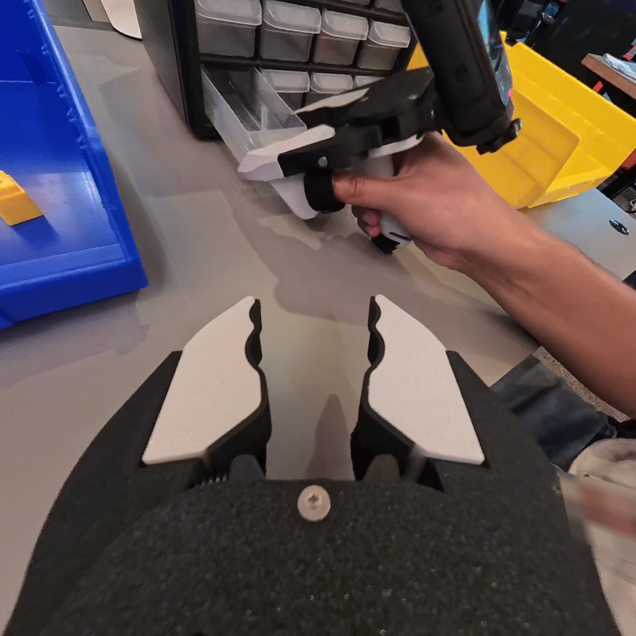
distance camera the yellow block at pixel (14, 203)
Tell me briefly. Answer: The yellow block at pixel (14, 203) sits about 6.9 inches away.
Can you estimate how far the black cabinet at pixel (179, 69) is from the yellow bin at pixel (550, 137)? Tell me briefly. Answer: Roughly 14.9 inches.
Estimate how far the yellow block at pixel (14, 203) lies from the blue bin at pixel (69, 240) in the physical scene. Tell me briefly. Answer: ~1.3 inches
